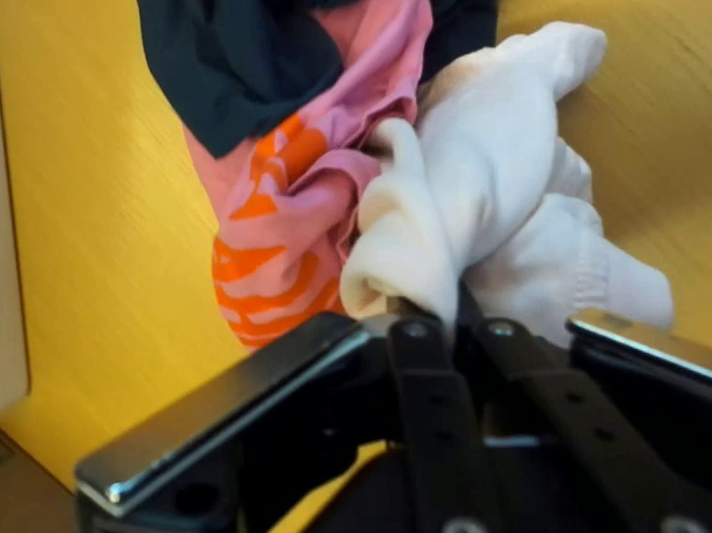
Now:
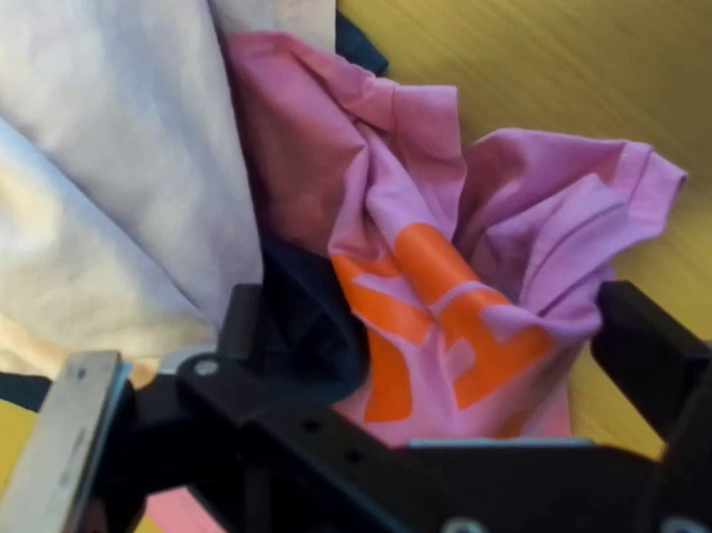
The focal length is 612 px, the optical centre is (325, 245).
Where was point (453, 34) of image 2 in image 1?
out of view
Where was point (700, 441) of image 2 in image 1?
on the gripper
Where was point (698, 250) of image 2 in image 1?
out of view
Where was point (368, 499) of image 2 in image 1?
on the gripper
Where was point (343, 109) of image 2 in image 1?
out of view
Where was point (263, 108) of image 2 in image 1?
out of view
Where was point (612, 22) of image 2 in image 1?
out of view
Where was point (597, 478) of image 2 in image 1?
on the gripper
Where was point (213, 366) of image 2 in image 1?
on the gripper
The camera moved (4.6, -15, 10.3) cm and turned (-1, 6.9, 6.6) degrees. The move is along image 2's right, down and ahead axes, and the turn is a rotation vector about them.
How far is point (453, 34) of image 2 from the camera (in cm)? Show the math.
Same point in image 1: out of view, so can't triangulate
Depth ≈ 22.2 cm
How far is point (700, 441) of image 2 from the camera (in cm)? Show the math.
Same point in image 1: it moves with the camera, so can't triangulate
Depth ≈ 8.4 cm
